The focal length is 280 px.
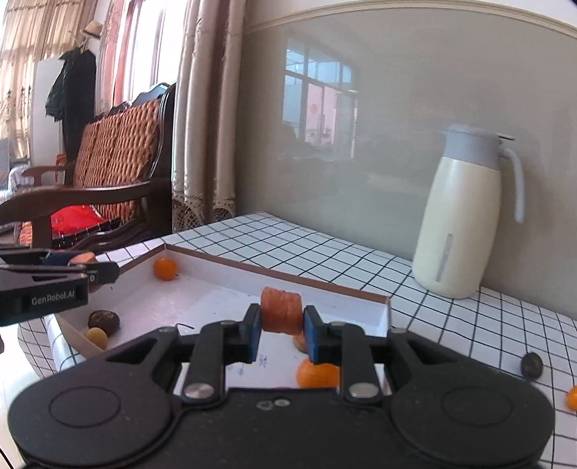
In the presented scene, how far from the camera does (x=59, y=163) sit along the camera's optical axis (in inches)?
67.32

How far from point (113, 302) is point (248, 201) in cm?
54.1

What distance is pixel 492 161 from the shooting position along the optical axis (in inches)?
12.87

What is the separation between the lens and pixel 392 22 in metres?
0.433

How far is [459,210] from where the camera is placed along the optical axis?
0.359 m

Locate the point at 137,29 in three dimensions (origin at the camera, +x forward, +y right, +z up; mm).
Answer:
(1373, -1058, 1477)

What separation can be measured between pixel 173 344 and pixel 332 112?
0.604 m

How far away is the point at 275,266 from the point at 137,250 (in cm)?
25.8

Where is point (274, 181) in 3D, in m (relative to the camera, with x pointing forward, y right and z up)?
(0.725, -0.036, 0.140)

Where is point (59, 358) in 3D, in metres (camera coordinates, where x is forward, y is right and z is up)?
(0.206, -0.251, -0.133)

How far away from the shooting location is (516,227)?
0.384 metres

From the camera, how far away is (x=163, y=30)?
1.131 meters

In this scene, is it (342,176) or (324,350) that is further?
(342,176)

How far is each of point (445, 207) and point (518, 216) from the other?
0.415 ft

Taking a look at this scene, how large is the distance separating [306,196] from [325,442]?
646 millimetres

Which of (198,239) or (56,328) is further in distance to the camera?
(198,239)

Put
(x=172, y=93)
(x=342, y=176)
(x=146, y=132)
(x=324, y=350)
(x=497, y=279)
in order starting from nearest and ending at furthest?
1. (x=324, y=350)
2. (x=497, y=279)
3. (x=342, y=176)
4. (x=172, y=93)
5. (x=146, y=132)

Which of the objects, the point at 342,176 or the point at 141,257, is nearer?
the point at 141,257

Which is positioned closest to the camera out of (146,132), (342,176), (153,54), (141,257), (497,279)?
(141,257)

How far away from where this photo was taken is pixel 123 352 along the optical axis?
66 mm

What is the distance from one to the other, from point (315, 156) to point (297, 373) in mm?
513

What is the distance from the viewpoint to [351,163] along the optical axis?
1.907 feet

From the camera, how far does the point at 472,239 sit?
0.357 metres
